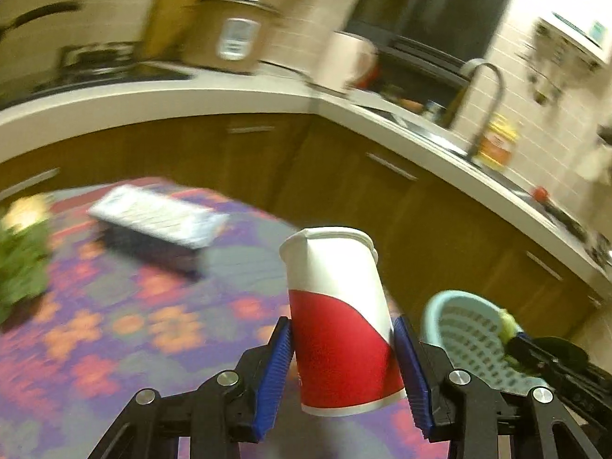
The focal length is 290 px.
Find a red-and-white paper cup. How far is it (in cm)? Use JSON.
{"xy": [341, 322], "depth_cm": 10.4}
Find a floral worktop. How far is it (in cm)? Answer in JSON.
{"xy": [113, 341], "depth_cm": 15.3}
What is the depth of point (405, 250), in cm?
80.6
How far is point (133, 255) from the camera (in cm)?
21.3
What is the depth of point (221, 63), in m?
0.598
